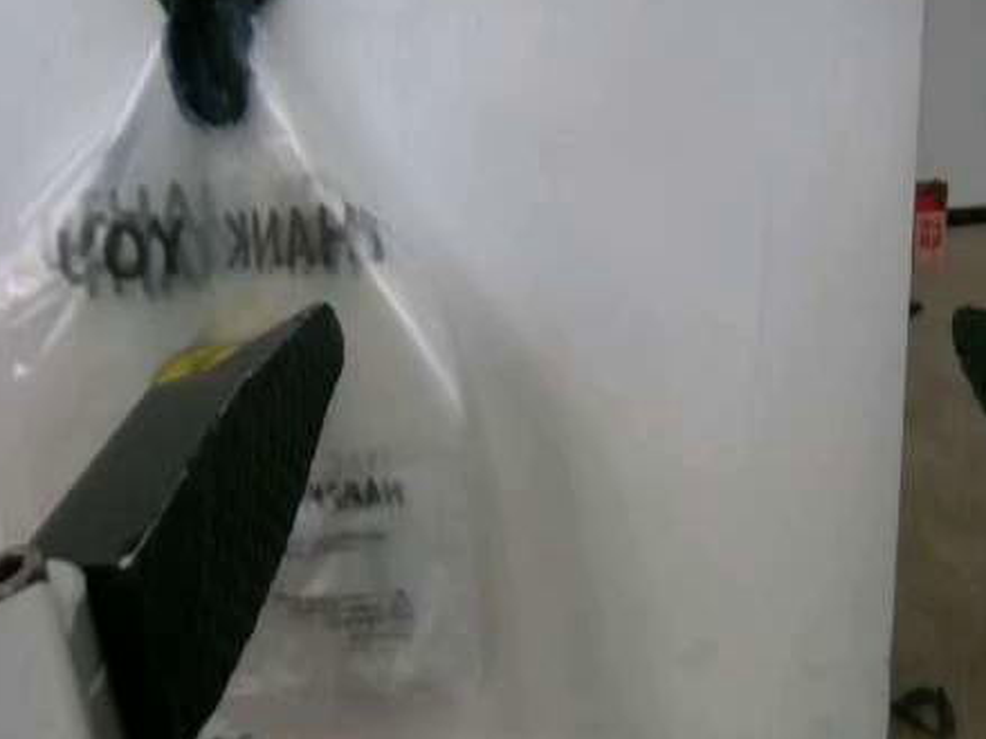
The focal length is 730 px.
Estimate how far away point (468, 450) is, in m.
0.499
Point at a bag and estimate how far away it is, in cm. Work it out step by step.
Position in the image: (194, 225)
Edge pixels: (8, 254), (396, 234)
Span in the image = sqrt((396 - 8)^2 + (254 - 234)^2) = 389 px
Real span ≈ 27.1 cm
Distance = focal length * real span / span in the image = 730 * 27.1 / 389 = 50.9 cm
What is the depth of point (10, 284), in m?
0.494
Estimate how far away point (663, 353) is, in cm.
57.2
